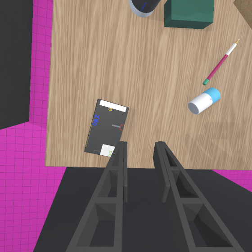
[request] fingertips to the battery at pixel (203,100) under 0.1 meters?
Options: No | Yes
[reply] No
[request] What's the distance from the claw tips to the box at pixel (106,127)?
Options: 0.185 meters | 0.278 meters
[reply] 0.185 meters
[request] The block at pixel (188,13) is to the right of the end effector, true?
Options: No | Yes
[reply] Yes
